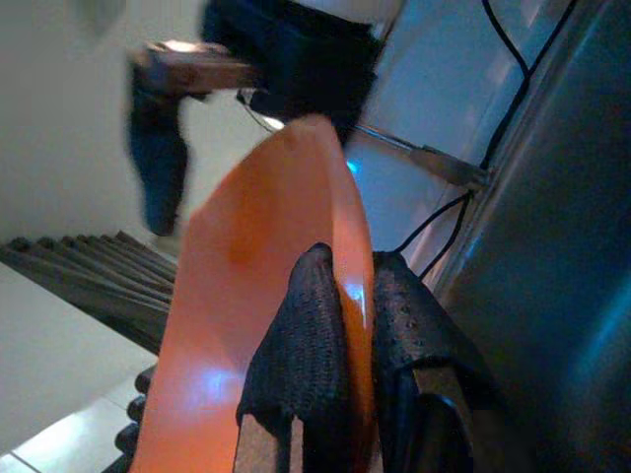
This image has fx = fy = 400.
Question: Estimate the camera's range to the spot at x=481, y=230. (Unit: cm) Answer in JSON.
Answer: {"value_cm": 43.1}

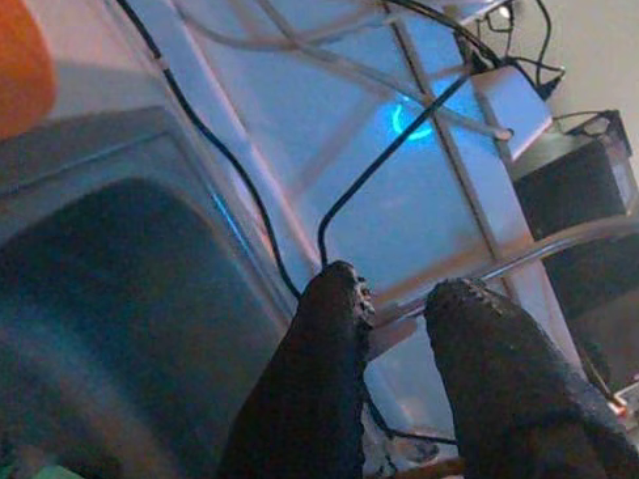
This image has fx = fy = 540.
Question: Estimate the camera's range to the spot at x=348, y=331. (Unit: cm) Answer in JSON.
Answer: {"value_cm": 8.0}

